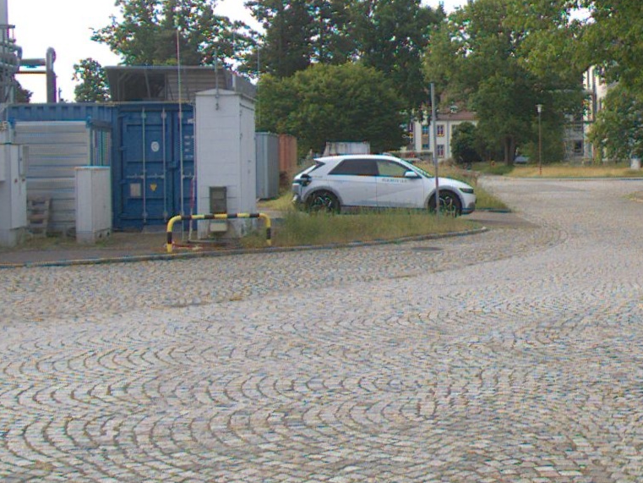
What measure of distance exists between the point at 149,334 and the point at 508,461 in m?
6.35

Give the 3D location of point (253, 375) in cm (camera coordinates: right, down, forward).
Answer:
(-49, 94, 1035)

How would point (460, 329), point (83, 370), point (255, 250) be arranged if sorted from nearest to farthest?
point (83, 370), point (460, 329), point (255, 250)

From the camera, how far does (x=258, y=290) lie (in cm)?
1910

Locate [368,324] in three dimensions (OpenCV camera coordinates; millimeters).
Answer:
(456, 756, 13175)

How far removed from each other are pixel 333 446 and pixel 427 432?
0.64 m

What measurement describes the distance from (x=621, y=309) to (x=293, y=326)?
3354mm

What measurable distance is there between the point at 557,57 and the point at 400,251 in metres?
27.5

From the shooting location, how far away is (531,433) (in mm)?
7849

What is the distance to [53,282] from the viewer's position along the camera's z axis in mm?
20478

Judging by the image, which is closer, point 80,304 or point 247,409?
point 247,409

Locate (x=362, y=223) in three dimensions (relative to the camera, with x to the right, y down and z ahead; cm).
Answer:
(82, -33, 2743)

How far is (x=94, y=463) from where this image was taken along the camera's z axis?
24.6 ft

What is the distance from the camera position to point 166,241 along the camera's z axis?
26316mm

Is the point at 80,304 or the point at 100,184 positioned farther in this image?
the point at 100,184

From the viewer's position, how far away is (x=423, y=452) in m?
7.43

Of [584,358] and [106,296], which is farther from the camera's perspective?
[106,296]

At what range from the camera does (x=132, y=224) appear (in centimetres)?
2968

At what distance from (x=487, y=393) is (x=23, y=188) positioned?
17392mm

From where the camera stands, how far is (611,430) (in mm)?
7918

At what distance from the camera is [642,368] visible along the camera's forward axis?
401 inches

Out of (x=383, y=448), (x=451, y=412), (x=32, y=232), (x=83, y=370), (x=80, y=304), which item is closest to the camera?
(x=383, y=448)

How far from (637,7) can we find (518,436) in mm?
38850
